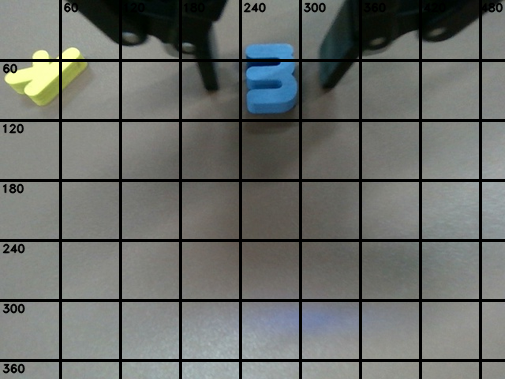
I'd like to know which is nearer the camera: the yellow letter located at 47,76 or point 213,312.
Of the yellow letter located at 47,76 and point 213,312, the shallower in depth is point 213,312.
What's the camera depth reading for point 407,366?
The camera is separated from point 407,366 by 10 centimeters.
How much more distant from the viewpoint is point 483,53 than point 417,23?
Point 483,53 is more remote from the camera than point 417,23 by 5 centimeters.
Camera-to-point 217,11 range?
The distance between the camera and point 217,11 comes out to 9 centimeters.
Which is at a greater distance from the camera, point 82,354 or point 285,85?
Of point 82,354 and point 285,85, the more remote from the camera is point 285,85.
